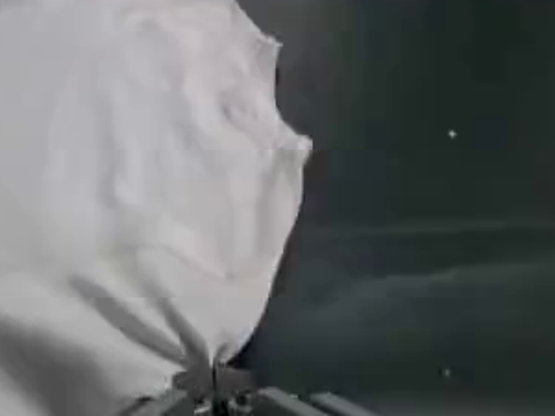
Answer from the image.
Operator: Need depth of the spot at pixel (311, 322) from the camera. I need it in cm. Round it. Say it as you would aloud.
Robot: thirty-one centimetres
Operator: Need depth of the spot at pixel (241, 63) from the camera. I need it in cm. Round it. Say it as you would aloud.
Robot: fifty-two centimetres
Operator: Need depth of the fabric near (50, 198) from the camera. I need it in cm. Round it. Say it as you would aloud.
Robot: thirty-six centimetres
Operator: Need depth of the spot at pixel (483, 328) from the camera. I need it in cm. Round it. Say it as you would aloud.
Robot: thirty-three centimetres
Operator: Need depth of the spot at pixel (276, 333) from the camera. I need it in cm. Round it. Say it as you would aloud.
Robot: thirty-one centimetres
Operator: Need depth of the spot at pixel (28, 108) from the camera. I need it in cm. Round it. Say it as you would aloud.
Robot: forty-four centimetres
Operator: How much is the distance from the fabric near (50, 198) to the spot at pixel (276, 333)? I need it in cm. Round it. Say it as you would aloud.
Robot: seventeen centimetres
Operator: Which object has the greater depth, the spot at pixel (213, 339) or the spot at pixel (474, 100)?
Robot: the spot at pixel (474, 100)
